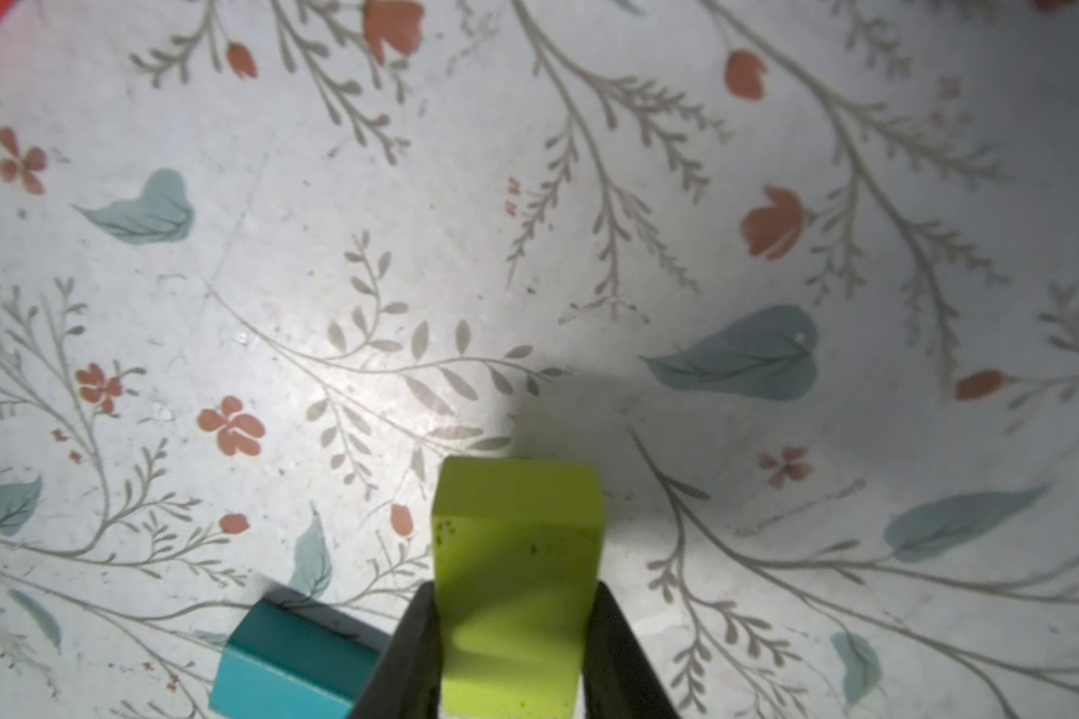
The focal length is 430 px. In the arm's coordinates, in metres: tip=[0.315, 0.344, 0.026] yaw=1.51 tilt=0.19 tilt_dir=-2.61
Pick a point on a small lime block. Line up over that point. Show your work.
Small lime block: pixel (518, 531)
Where the gripper would land: (519, 607)
Error right in the image ~ 0.000 m
Error up in the image ~ 0.029 m
Image right, in the arm's axes = (cos(yaw), sin(yaw)) = (cos(1.51), sin(1.51)) = (0.061, 0.998)
Image up, in the arm's axes = (-sin(yaw), cos(yaw)) = (-0.998, 0.061)
Move = error right * image right + error up * image up = 0.000 * (0.061, 0.998) + 0.029 * (-0.998, 0.061) = (-0.029, 0.002) m
New position = tip + move = (0.315, 0.344) + (-0.029, 0.002) = (0.286, 0.346) m
Length of the move = sqrt((-0.029)**2 + 0.002**2) = 0.029 m
Lined up to begin with (within 0.02 m)? 0.029 >= 0.02, so no
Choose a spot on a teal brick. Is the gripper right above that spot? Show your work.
Teal brick: pixel (296, 663)
Where the gripper would land: (519, 607)
Error right in the image ~ -0.062 m
Error up in the image ~ -0.032 m
Image right, in the arm's axes = (cos(yaw), sin(yaw)) = (cos(1.51), sin(1.51)) = (0.061, 0.998)
Image up, in the arm's axes = (-sin(yaw), cos(yaw)) = (-0.998, 0.061)
Move = error right * image right + error up * image up = -0.062 * (0.061, 0.998) + (-0.032) * (-0.998, 0.061) = (0.028, -0.064) m
New position = tip + move = (0.315, 0.344) + (0.028, -0.064) = (0.343, 0.280) m
Length of the move = sqrt(0.028**2 + (-0.064)**2) = 0.070 m
Lined up (within 0.02 m)? 0.070 >= 0.02, so no
